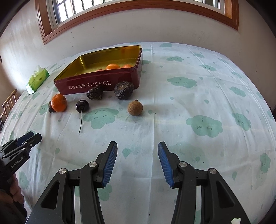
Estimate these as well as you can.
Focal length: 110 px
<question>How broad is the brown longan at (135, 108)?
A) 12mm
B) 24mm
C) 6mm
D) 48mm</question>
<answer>B</answer>
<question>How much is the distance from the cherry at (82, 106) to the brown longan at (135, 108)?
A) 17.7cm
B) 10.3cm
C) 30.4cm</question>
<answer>B</answer>
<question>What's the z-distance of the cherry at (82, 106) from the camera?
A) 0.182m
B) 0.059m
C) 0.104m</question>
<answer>A</answer>
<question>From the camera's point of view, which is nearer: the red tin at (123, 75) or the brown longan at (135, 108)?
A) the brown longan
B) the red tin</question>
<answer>A</answer>
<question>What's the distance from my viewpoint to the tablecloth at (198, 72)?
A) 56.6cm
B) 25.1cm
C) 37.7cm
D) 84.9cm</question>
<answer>B</answer>
